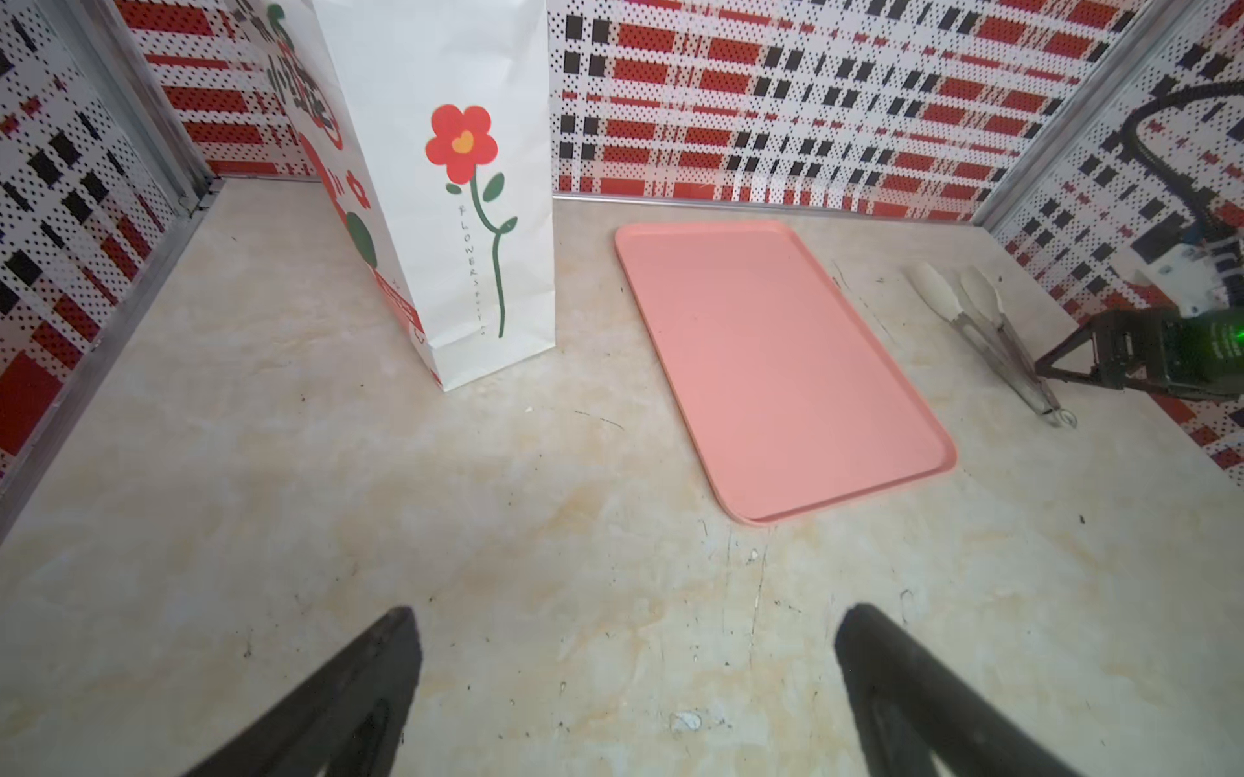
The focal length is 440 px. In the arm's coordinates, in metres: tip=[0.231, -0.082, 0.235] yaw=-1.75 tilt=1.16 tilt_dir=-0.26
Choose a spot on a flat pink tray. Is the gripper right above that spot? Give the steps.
Flat pink tray: pixel (775, 363)
Where the gripper would land: (565, 725)
Error right in the picture: about 0.200 m
Error up in the picture: about 0.293 m
Picture right, in the arm's axes = (cos(yaw), sin(yaw)) = (cos(-1.75), sin(-1.75)) = (-0.178, -0.984)
Picture up, in the arm's axes = (-sin(yaw), cos(yaw)) = (0.984, -0.178)
Move = error right * picture right + error up * picture up = 0.200 * (-0.178, -0.984) + 0.293 * (0.984, -0.178) = (0.253, -0.249) m
Target = tip + move = (0.231, -0.082) + (0.253, -0.249) = (0.484, -0.331) m
Distance to move = sqrt(0.253^2 + (-0.249)^2) = 0.355 m
Lined up (within 0.02 m)? 0.355 >= 0.02, so no
